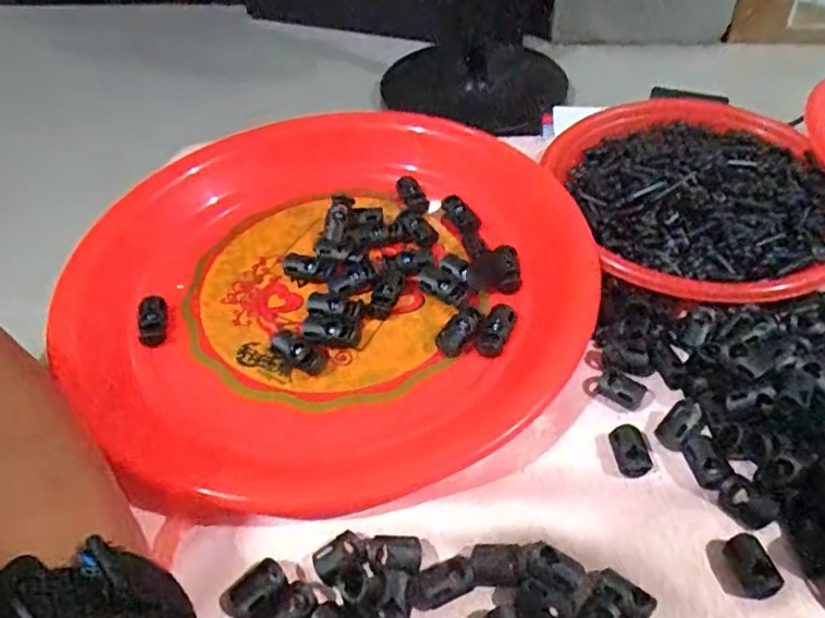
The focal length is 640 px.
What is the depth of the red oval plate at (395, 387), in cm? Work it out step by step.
Endpoints: (48, 314), (599, 314)
Actual size ≈ 27.7 cm
Size in pixels = 599 − 48 = 551 px
Depth = focal length × actual size / size in pixels = 640 × 27.7 / 551 = 32.2 cm
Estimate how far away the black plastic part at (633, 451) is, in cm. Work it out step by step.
Endpoints: (622, 424), (639, 477)
Actual size ≈ 2.3 cm
Size in pixels = √((639 − 622)² + (477 − 424)²) = 56 px
Depth = focal length × actual size / size in pixels = 640 × 2.3 / 56 = 26.3 cm
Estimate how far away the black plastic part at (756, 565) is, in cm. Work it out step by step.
Endpoints: (733, 536), (770, 597)
Actual size ≈ 2.5 cm
Size in pixels = √((770 − 733)² + (597 − 536)²) = 71 px
Depth = focal length × actual size / size in pixels = 640 × 2.5 / 71 = 22.5 cm
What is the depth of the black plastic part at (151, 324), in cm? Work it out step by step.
Endpoints: (152, 295), (152, 347)
Actual size ≈ 2.6 cm
Size in pixels = 347 − 295 = 52 px
Depth = focal length × actual size / size in pixels = 640 × 2.6 / 52 = 32.0 cm
